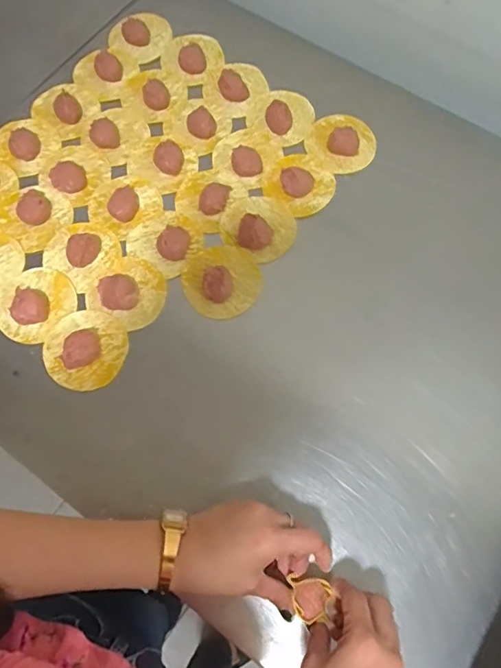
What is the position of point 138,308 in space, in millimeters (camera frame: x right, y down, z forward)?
(-119, -27, 512)

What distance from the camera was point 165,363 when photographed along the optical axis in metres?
0.496

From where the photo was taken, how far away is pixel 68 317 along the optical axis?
505 mm

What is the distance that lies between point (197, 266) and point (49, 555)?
0.311 m

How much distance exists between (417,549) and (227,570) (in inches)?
7.07

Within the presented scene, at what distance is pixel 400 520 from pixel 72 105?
0.589 meters

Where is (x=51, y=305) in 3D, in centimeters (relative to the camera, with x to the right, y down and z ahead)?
(-21.2, -3.0, 51.4)

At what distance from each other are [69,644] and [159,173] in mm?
465

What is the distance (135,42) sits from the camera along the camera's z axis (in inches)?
24.62

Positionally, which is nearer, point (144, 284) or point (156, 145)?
point (144, 284)

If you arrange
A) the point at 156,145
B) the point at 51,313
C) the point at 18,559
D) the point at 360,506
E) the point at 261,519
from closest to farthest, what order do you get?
the point at 18,559 → the point at 261,519 → the point at 360,506 → the point at 51,313 → the point at 156,145

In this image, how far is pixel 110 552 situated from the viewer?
0.340m

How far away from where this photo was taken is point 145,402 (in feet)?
1.591

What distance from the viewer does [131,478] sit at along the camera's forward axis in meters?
0.458

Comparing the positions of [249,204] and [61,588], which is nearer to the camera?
[61,588]

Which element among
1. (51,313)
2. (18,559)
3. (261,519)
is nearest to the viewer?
(18,559)

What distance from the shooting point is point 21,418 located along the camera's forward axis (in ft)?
1.531

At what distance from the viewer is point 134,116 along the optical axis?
591mm

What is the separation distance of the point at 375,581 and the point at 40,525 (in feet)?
0.925

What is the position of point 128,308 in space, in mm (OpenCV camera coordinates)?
(-128, -27, 509)

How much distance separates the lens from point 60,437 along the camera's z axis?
1.537 ft

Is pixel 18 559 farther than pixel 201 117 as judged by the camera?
No

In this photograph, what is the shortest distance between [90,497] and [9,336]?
0.617ft
